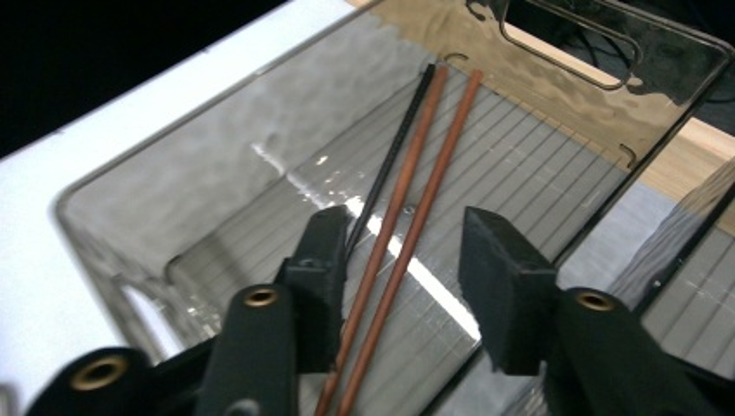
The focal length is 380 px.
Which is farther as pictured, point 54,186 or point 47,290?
point 54,186

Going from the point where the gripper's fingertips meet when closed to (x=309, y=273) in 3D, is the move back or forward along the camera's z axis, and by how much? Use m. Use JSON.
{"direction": "back", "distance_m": 0.042}

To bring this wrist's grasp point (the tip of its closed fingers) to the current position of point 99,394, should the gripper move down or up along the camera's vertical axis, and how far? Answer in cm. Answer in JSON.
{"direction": "down", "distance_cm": 1.9}

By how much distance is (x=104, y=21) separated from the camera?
0.302 meters

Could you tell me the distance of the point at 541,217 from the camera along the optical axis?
0.212 m

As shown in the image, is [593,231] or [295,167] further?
[295,167]

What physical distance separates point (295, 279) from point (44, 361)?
8.17 inches

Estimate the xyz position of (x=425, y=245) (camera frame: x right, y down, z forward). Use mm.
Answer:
(32, 21, 208)

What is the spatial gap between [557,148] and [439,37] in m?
0.113

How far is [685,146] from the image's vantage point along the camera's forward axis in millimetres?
225

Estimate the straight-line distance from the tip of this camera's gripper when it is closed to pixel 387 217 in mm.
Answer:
104

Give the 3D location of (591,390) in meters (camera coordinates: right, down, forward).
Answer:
(0.032, 0.026, 0.053)

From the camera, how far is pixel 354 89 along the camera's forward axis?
23.6 centimetres

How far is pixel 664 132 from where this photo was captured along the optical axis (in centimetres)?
20.5

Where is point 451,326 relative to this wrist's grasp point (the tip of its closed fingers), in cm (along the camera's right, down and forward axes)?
(3.3, 5.2, 7.3)

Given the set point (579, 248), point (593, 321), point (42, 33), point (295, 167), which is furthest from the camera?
point (42, 33)

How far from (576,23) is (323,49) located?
0.141 meters

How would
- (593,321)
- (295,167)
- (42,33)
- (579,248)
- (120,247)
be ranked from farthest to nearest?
(42,33), (295,167), (579,248), (120,247), (593,321)

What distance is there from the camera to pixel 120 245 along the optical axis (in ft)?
0.579

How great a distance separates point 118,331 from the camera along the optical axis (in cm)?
11.9

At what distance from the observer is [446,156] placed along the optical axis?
0.233 m

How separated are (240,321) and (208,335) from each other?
0.488 feet

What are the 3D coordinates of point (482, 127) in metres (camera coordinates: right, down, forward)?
(0.076, -0.053, 0.247)

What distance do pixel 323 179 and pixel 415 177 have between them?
5.7 centimetres

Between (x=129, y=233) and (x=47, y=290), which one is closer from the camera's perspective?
(x=129, y=233)

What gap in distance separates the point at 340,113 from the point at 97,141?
180mm

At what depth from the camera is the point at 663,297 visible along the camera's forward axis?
185 millimetres
